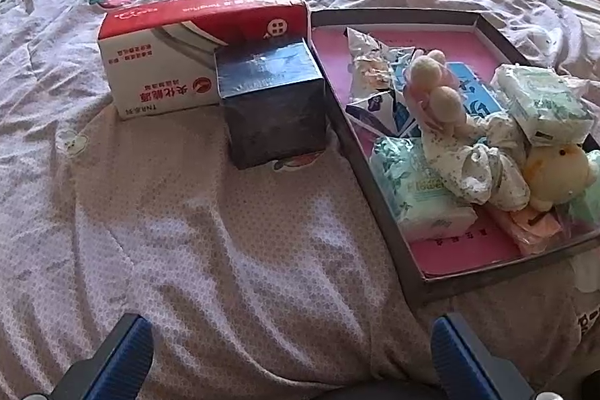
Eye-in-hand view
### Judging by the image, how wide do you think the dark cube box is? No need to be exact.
7 centimeters

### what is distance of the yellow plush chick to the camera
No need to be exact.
24 centimeters

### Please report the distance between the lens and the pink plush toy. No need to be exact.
24 centimeters

